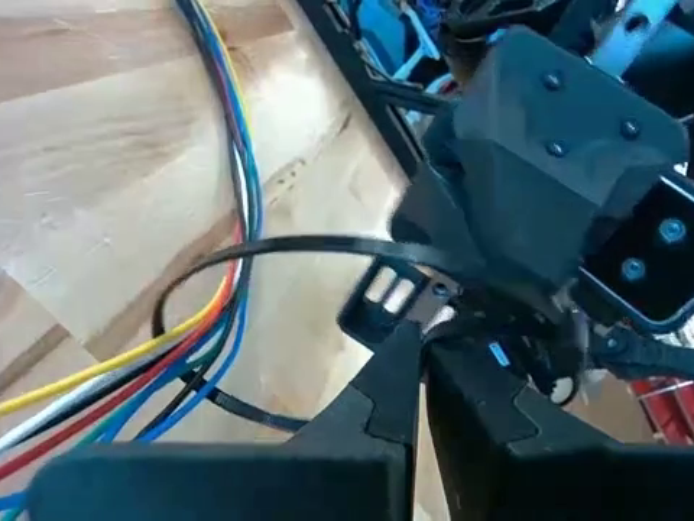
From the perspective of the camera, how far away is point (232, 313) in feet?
0.721

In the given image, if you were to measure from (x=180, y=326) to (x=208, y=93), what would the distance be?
0.154 m

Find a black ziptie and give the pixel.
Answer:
[301,245]

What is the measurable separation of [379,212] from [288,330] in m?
0.220

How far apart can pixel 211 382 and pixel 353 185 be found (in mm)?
257

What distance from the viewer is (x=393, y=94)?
1.801 feet

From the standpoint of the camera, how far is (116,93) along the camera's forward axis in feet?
0.711

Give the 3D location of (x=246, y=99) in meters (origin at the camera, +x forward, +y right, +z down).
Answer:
(0.318, -0.067, -0.108)

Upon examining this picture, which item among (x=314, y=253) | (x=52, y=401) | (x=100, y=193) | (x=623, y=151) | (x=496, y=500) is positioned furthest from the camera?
(x=314, y=253)

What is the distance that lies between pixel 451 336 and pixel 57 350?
123mm

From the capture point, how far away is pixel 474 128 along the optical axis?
0.119 metres

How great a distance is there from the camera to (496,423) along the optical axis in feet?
0.201

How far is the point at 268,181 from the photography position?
0.971ft

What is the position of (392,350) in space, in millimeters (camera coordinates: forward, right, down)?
(89, 9, 17)

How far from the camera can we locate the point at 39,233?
16.0 cm

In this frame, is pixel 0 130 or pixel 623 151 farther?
pixel 0 130

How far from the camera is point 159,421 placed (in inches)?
6.55

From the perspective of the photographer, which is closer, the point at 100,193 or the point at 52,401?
the point at 52,401
